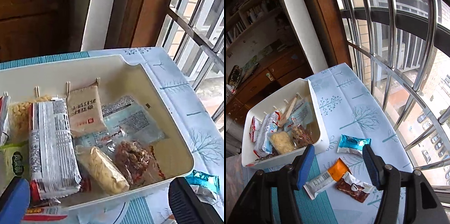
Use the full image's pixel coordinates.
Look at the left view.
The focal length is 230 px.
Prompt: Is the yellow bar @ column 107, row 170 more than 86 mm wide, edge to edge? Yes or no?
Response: no

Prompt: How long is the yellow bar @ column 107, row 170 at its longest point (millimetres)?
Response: around 78 mm

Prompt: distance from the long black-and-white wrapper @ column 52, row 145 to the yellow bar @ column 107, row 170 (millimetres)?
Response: around 78 mm

